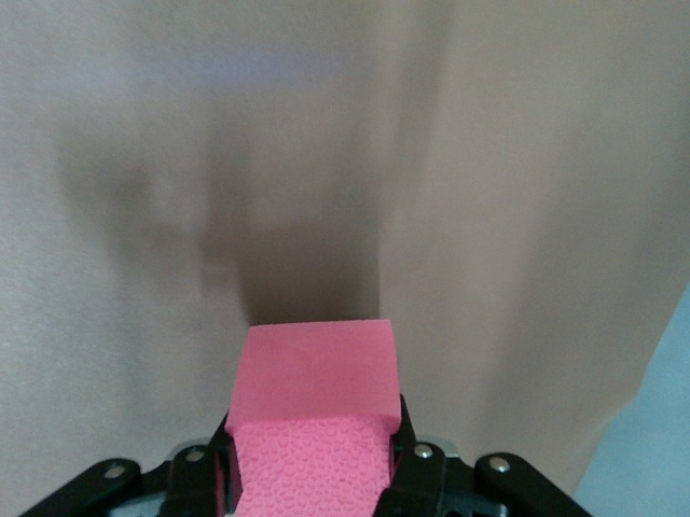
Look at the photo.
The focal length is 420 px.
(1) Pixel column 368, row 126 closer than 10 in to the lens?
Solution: Yes.
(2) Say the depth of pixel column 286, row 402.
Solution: About 5.2 in.
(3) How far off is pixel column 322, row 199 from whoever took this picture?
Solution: About 7.2 in.
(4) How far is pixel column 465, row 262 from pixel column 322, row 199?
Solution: About 3.9 in.
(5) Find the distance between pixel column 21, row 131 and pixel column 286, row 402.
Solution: About 4.6 in.
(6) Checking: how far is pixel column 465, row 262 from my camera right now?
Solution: About 9.4 in.
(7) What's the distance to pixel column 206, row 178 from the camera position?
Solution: About 6.2 in.
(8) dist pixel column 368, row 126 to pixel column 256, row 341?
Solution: About 4.0 in.
